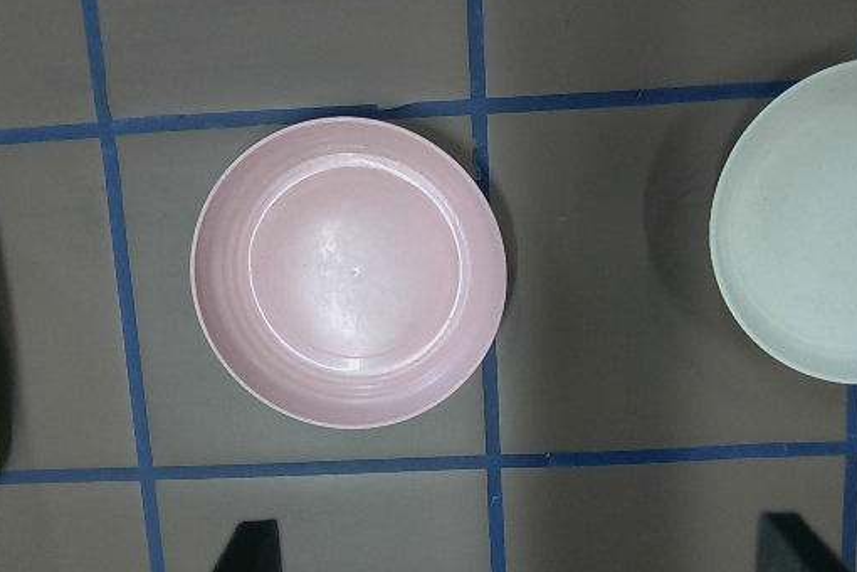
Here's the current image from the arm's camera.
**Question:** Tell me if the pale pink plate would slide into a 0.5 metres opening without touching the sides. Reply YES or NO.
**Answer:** YES.

